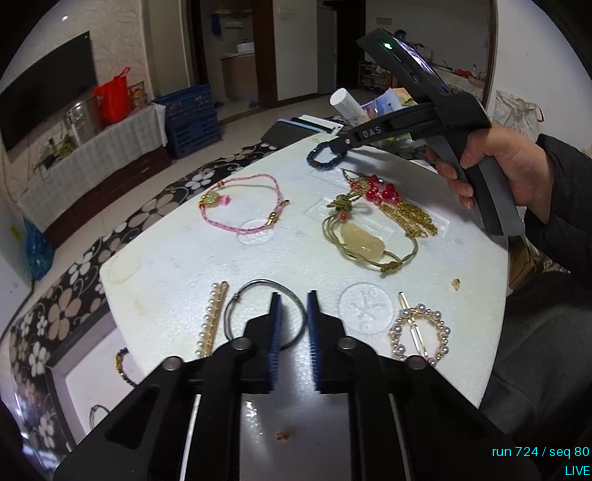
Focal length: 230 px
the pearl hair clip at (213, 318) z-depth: 0.122 m.
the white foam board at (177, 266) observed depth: 0.150 m.
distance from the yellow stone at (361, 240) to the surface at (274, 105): 2.717 m.
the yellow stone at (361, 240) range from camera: 0.156 m.
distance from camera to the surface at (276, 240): 0.164 m.
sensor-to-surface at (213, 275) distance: 0.145 m.
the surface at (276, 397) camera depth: 0.094 m.
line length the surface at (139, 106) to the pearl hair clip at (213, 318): 1.682 m.
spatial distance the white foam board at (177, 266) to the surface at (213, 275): 0.032 m.
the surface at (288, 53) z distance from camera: 1.927 m.
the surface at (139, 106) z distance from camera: 1.052 m.
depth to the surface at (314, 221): 0.176 m.
